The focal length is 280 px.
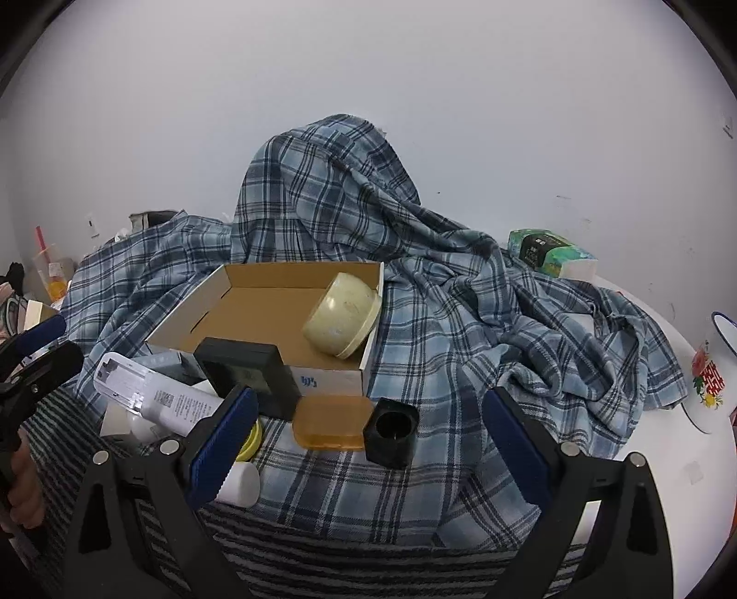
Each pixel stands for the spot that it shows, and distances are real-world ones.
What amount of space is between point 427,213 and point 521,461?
1.092ft

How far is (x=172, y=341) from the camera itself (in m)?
0.279

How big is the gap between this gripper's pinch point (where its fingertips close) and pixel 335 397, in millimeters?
93

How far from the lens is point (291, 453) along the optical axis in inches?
7.36

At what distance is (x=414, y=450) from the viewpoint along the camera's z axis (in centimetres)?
18.5

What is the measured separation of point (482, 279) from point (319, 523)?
26.4 cm

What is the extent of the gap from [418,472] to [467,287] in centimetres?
20.7

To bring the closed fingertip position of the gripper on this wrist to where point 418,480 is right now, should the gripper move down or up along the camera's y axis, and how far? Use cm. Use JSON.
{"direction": "down", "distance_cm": 7.9}

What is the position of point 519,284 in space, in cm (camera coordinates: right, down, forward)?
(17.6, -2.7, 29.3)

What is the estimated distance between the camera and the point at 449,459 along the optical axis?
169mm

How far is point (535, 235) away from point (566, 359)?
27.5 cm

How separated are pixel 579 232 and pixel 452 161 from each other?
30.5 centimetres

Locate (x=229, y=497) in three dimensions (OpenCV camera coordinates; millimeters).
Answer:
(-88, 121, 135)

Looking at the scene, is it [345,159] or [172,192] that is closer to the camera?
[345,159]

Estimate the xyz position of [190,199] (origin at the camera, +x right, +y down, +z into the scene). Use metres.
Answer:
(-0.416, -0.255, 0.536)

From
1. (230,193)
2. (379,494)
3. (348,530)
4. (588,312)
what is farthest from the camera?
(230,193)

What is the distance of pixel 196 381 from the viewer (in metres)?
0.239

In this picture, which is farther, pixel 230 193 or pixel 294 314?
pixel 230 193

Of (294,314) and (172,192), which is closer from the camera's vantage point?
(294,314)

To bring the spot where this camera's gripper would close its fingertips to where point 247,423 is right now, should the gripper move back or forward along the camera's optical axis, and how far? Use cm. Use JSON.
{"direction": "back", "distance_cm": 3.4}

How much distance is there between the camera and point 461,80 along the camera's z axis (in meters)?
0.345

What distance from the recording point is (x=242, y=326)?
32.2 centimetres

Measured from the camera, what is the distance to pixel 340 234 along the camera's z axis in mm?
394

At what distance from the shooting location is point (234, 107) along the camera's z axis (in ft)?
1.362

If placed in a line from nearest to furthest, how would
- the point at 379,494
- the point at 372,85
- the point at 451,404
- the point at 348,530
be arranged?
the point at 348,530
the point at 379,494
the point at 451,404
the point at 372,85

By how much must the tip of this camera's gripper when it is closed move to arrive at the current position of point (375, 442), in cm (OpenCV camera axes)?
(0.4, 4.6, 3.1)

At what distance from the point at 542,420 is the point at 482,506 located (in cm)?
8.2
